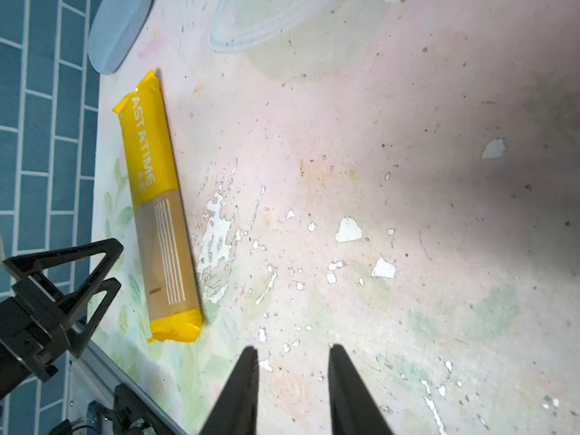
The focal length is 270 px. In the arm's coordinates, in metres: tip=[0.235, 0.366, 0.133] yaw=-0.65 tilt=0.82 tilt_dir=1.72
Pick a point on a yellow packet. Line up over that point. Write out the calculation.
Yellow packet: at (159, 216)
Spot straight below the gripper: (392, 291)
Gap right in the picture ≈ -0.253 m
Gap up in the picture ≈ 0.052 m
Picture right, in the arm's axes = (cos(yaw), sin(yaw)) = (cos(-0.65), sin(-0.65)) = (0.796, -0.605)
Picture up, in the arm's axes = (-sin(yaw), cos(yaw)) = (0.605, 0.796)
Move = gap right * picture right + gap up * picture up = -0.253 * (0.796, -0.605) + 0.052 * (0.605, 0.796) = (-0.170, 0.194) m
Target = tip + move = (0.235, 0.366) + (-0.170, 0.194) = (0.065, 0.560) m
Length of the move = sqrt((-0.170)^2 + 0.194^2) = 0.258 m
Lined up to begin with (within 0.02 m)? 0.258 >= 0.02, so no
